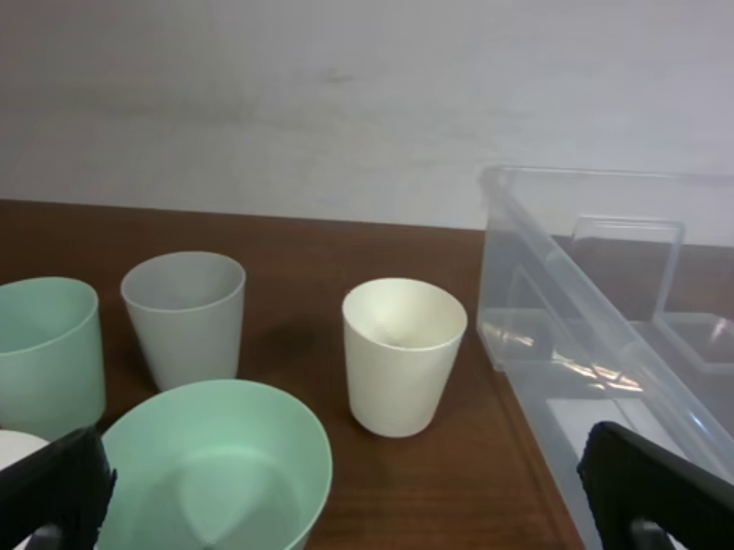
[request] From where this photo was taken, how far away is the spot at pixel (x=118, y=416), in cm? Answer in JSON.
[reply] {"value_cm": 32.2}
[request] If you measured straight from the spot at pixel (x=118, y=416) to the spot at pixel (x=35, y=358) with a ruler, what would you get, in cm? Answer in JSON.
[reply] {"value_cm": 8.6}
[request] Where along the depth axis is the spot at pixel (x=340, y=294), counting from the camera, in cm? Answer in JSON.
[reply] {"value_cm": 47.9}
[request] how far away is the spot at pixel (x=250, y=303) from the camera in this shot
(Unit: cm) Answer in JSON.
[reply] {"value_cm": 45.4}
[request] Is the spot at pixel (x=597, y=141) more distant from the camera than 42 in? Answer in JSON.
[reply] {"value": false}
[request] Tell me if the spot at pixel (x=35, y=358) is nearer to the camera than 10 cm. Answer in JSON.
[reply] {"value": false}
